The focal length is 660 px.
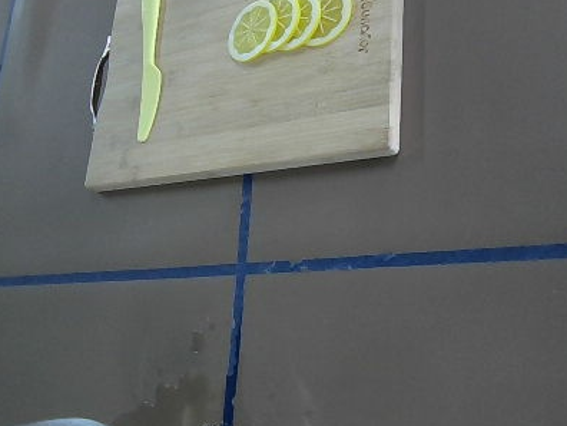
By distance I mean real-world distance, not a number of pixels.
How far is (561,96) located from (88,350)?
46.2 centimetres

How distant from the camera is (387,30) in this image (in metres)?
0.519

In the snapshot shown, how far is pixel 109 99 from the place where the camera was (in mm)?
681

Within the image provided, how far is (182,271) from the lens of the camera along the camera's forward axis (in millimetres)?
590

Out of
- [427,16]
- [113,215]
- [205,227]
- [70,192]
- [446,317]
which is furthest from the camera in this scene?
[70,192]

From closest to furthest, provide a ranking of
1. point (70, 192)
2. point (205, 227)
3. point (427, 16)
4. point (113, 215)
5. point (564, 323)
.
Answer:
point (564, 323), point (427, 16), point (205, 227), point (113, 215), point (70, 192)

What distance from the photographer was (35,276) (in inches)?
27.37

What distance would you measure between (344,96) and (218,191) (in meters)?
0.146

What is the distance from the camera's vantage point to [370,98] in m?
0.511

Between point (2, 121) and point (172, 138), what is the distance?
0.301 metres

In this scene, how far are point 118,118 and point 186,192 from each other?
4.71 inches

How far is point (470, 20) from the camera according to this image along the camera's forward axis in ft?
1.639

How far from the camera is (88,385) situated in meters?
0.616

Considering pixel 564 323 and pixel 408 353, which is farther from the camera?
pixel 408 353

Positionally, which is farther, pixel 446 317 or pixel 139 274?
pixel 139 274

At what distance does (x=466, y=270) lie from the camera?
454mm

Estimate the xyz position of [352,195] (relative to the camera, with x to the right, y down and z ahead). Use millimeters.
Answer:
(55, -14, 517)

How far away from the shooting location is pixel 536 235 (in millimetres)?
434

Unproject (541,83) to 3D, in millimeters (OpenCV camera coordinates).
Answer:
(183, -91, 457)

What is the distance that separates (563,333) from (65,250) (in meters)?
0.480

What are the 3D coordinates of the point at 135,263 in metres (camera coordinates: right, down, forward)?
(-0.137, 0.046, 0.624)

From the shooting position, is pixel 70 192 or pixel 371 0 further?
pixel 70 192

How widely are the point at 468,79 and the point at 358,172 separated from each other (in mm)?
110
